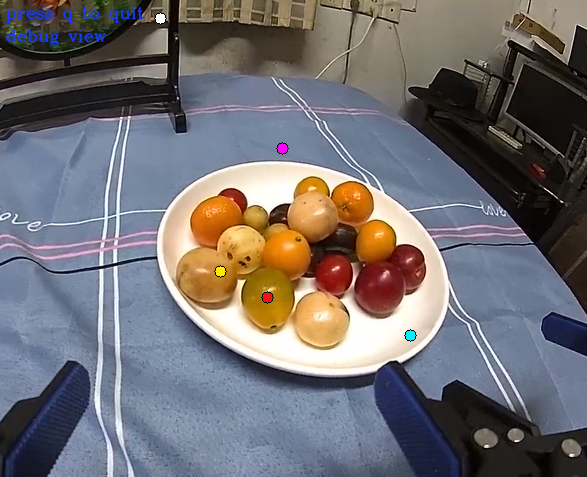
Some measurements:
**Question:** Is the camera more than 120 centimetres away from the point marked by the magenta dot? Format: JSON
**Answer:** {"estimate": false}

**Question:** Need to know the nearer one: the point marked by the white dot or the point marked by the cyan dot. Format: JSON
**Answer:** {"estimate": "point marked by the cyan dot"}

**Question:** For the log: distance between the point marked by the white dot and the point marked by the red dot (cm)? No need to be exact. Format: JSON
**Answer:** {"estimate_cm": 107}

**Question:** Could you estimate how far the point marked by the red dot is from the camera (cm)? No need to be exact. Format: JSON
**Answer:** {"estimate_cm": 24}

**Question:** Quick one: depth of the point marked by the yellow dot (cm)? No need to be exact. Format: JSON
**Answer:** {"estimate_cm": 25}

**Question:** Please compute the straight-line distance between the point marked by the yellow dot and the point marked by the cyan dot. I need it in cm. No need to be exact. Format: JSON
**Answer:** {"estimate_cm": 15}

